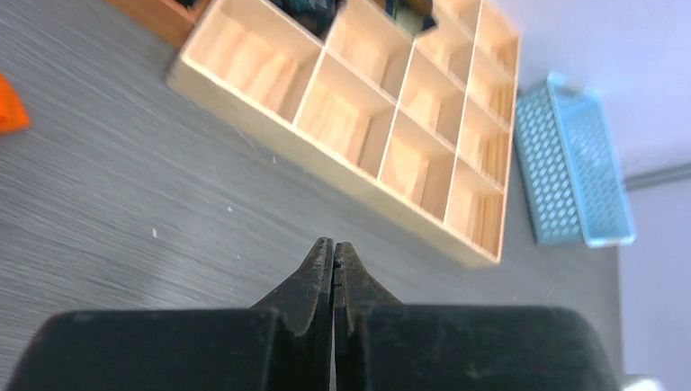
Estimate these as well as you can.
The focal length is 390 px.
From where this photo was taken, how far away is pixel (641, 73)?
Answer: 71.2 cm or so.
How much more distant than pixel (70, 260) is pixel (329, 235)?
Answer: 14.2 cm behind.
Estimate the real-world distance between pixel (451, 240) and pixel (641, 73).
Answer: 54.1 cm or so.
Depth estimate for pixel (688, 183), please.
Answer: About 85.7 cm from the camera.
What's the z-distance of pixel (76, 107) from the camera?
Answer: The camera is 30.5 cm from pixel (76, 107).
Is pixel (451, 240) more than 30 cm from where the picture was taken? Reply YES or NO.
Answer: YES
